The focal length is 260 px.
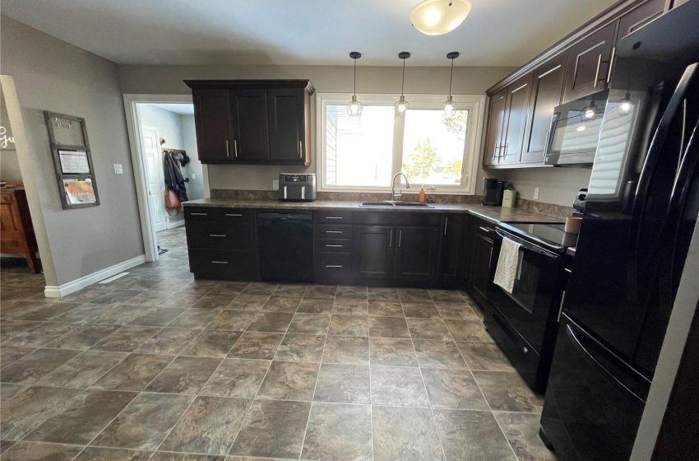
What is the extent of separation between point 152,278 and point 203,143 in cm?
176

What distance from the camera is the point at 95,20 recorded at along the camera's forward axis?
2289 millimetres

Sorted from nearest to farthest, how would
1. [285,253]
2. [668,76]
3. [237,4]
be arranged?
[668,76] → [237,4] → [285,253]

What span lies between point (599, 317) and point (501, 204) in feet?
7.80

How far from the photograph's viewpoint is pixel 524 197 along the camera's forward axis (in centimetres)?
295

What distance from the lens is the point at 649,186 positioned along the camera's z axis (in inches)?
32.2

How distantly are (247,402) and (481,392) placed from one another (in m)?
1.41

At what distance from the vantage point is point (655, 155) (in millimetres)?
794

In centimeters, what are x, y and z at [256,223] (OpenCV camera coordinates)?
(-107, -8, 302)

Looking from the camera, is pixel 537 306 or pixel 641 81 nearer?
pixel 641 81

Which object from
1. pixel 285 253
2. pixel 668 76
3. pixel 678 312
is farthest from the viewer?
pixel 285 253

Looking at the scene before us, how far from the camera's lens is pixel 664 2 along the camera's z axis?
4.23 feet

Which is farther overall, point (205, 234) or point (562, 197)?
point (205, 234)

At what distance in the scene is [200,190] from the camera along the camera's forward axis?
622cm

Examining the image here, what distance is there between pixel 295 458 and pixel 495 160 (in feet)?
10.5

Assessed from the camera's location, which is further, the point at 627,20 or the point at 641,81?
the point at 627,20

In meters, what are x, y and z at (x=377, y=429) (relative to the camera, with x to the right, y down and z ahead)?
(0.14, 1.04, 1.37)

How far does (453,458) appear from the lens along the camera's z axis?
123 centimetres

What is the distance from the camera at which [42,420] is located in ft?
4.53

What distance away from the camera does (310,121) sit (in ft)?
10.7

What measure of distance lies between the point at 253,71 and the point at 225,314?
9.33ft

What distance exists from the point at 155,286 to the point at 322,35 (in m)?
3.21

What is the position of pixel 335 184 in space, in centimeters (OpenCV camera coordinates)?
(-19, -61, 352)
